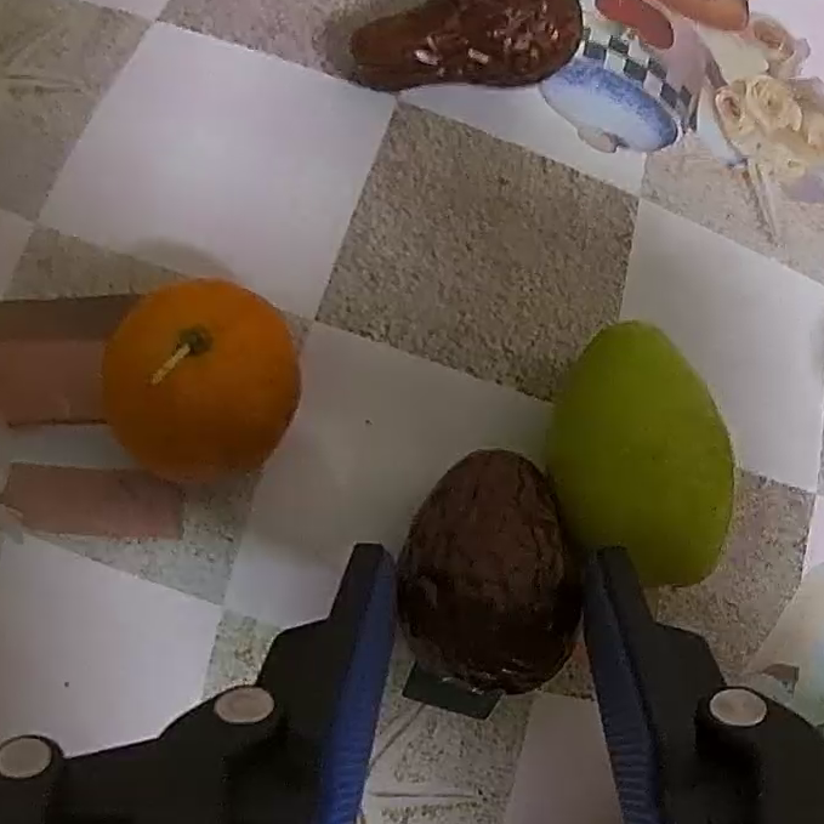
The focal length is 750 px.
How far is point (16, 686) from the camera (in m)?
0.114
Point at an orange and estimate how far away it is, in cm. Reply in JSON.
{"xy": [200, 367], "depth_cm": 11.5}
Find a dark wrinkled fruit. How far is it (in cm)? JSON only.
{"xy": [490, 580], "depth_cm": 12.2}
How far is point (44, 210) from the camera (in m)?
0.139
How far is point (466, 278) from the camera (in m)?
0.165
